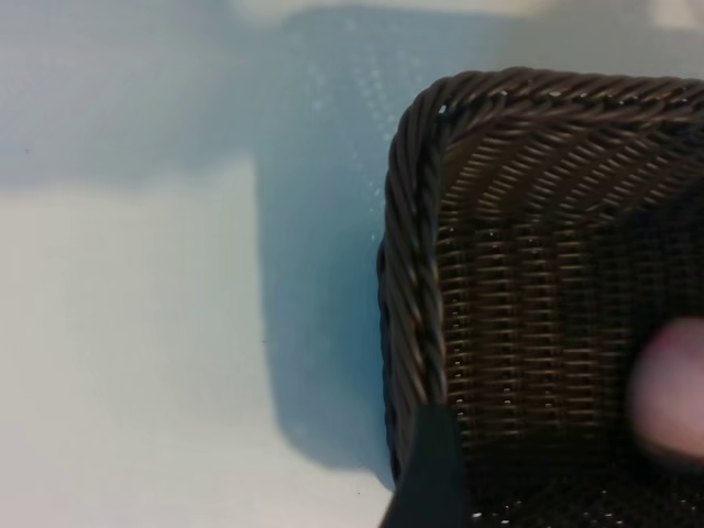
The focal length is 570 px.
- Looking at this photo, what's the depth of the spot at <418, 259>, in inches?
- Close to 6.2 inches.
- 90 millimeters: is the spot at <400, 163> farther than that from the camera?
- yes
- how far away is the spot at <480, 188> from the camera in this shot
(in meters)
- 0.218 meters or so.
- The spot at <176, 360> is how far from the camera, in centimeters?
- I'd say 20.5 centimeters.
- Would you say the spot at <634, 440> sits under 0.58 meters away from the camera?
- yes
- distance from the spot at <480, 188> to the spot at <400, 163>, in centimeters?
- Just about 6.6 centimeters.
